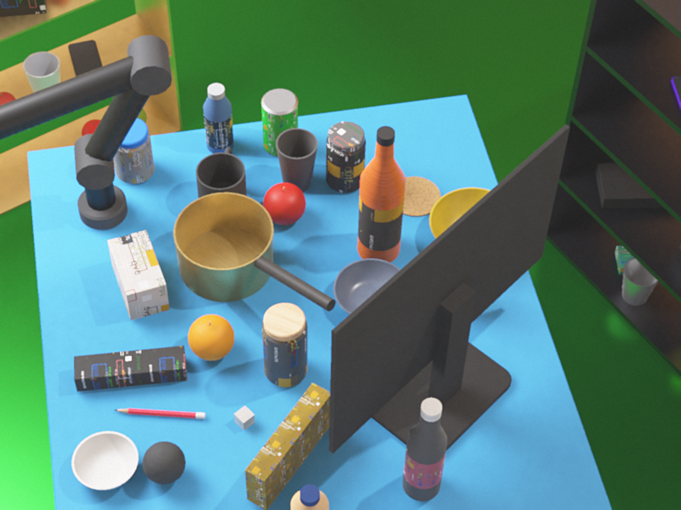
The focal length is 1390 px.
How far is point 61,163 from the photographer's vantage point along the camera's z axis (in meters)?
2.570

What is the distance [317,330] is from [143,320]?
0.971 feet

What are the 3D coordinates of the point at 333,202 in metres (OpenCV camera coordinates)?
(-0.012, -0.095, 2.522)

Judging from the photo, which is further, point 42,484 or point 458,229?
point 42,484

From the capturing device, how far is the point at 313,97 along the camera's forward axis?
380.2 cm

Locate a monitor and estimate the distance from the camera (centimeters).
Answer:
(443, 313), 205.1 centimeters

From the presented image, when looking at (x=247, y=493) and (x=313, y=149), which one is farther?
(x=313, y=149)

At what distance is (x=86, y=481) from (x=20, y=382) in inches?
44.46

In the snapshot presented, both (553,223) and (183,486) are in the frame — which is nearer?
(183,486)

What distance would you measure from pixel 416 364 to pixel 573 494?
326 millimetres

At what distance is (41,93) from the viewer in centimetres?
219.1

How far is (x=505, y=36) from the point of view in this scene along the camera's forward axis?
3.964 meters

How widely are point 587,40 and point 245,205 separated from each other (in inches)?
38.02

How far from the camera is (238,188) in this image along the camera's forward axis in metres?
2.451

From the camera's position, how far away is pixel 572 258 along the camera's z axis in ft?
11.328

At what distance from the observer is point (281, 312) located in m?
2.189

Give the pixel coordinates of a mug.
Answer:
(220,174)

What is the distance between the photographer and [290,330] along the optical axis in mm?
2167

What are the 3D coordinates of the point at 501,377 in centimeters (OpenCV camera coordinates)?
(26.5, 20.3, 228.4)
